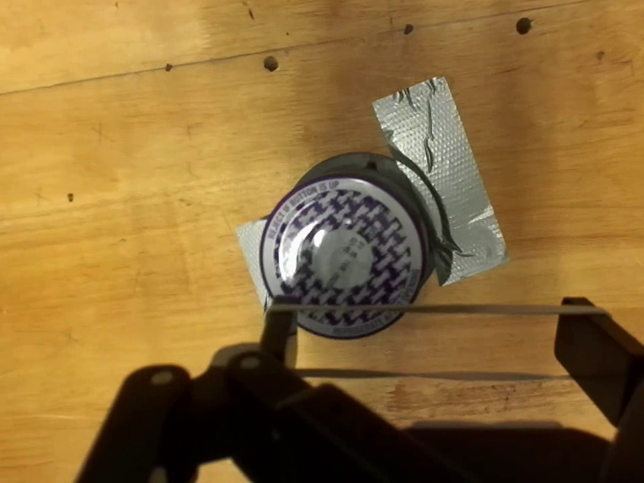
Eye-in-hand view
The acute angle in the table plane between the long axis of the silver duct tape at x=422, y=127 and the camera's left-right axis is 68°.
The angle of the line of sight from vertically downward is 10°.
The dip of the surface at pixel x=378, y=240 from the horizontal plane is 7°.
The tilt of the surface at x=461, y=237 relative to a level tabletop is 2°.
